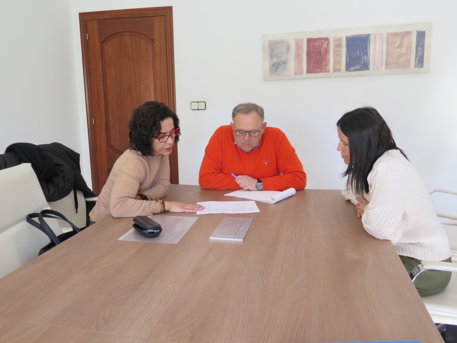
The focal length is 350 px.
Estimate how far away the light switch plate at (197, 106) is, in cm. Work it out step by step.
Edge pixels: (190, 106), (206, 105)
Physical span ≈ 16.5 cm
Span in the image = √((206 - 190)² + (106 - 105)²) = 16 px
Depth = focal length × physical span / span in the image = 350 × 16.5 / 16 = 360.9 cm
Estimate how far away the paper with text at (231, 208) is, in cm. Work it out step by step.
Edge pixels: (197, 212), (259, 210)
Physical span ≈ 30.0 cm
Span in the image = √((259 - 197)² + (212 - 210)²) = 62 px
Depth = focal length × physical span / span in the image = 350 × 30.0 / 62 = 169.4 cm
